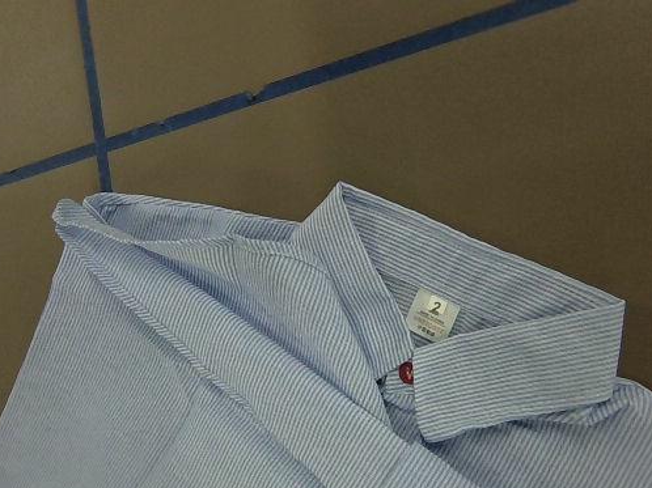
What's the real length of the collar, longest dimension?
(1) 15 centimetres (2) 7 centimetres
(1) 15 centimetres
Looking at this photo, what's the depth of the shirt?
(1) 39 centimetres (2) 12 centimetres (3) 22 centimetres
(1) 39 centimetres
Depth estimate for the collar, please.
(1) 64 centimetres (2) 30 centimetres (3) 14 centimetres
(2) 30 centimetres
Can I get the width of the collar?
(1) 13 centimetres (2) 6 centimetres (3) 9 centimetres
(3) 9 centimetres
